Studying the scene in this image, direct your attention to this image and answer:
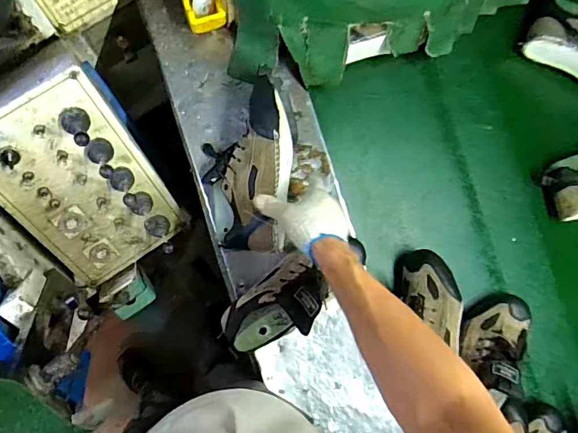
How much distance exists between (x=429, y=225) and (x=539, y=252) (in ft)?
0.682

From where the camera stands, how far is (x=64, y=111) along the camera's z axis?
0.661 meters

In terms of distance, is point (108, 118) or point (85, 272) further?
point (85, 272)

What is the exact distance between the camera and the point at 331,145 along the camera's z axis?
873 mm

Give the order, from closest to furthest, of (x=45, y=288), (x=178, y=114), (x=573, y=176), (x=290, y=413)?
(x=290, y=413)
(x=45, y=288)
(x=178, y=114)
(x=573, y=176)

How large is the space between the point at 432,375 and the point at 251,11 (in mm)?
561

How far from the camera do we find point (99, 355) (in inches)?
52.71

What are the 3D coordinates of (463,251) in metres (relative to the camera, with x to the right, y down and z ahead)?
(0.335, 0.069, 0.886)

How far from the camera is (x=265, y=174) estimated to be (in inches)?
27.54

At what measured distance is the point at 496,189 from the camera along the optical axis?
0.882 m

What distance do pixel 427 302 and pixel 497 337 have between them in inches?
5.79

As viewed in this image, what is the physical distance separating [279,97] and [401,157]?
0.847 ft

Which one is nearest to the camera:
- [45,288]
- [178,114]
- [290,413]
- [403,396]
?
[403,396]

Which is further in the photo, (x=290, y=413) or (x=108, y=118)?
(x=108, y=118)

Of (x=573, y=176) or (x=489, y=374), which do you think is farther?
(x=573, y=176)

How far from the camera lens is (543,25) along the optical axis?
866 mm

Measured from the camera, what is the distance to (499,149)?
0.883 metres

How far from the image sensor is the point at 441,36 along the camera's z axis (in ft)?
2.686

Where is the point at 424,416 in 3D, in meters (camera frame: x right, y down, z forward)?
(0.125, 0.186, 0.421)

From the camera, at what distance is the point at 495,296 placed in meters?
0.857

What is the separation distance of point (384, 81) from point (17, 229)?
0.686 meters

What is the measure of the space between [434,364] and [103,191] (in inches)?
22.85

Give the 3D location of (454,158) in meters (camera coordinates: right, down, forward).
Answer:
(0.316, -0.110, 0.888)
